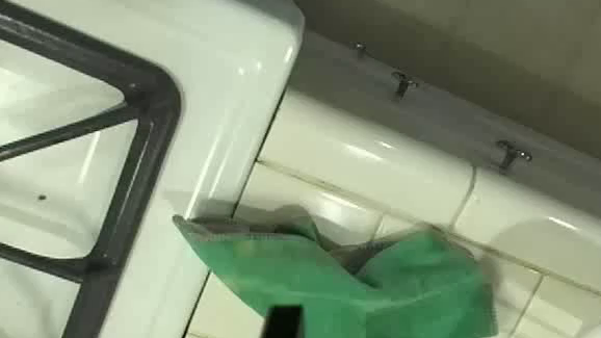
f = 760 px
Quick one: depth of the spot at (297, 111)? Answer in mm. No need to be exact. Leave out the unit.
426
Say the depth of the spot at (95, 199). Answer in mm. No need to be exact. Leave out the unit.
448
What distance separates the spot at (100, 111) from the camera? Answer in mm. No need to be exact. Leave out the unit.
435
